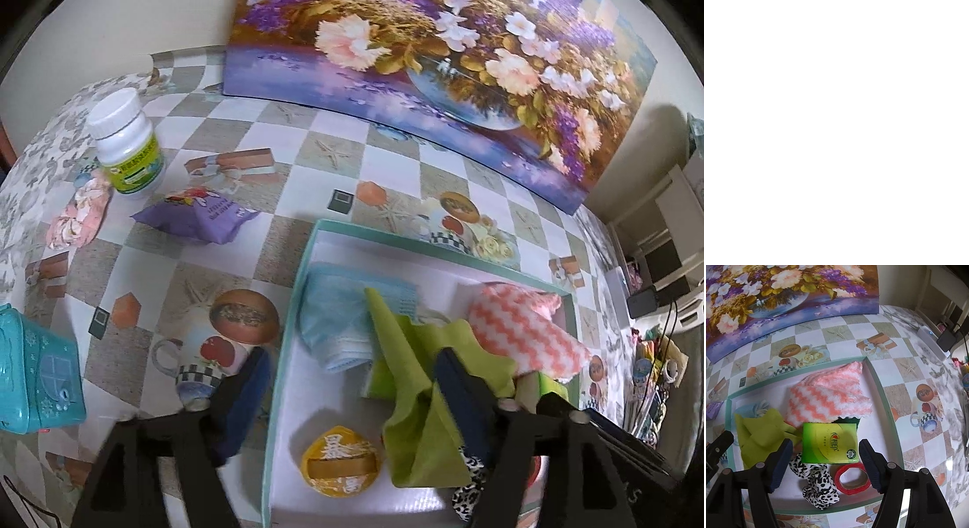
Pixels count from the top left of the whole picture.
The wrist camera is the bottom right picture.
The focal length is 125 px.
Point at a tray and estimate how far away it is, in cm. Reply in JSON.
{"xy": [883, 394], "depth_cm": 17.7}
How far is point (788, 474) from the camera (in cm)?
17.9
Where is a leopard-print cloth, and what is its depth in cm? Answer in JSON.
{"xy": [818, 483], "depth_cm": 12.9}
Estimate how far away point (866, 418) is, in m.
0.192
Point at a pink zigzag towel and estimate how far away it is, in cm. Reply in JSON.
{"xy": [828, 396], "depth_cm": 13.4}
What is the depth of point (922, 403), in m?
0.189
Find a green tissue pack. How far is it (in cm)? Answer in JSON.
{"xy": [829, 443], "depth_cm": 13.1}
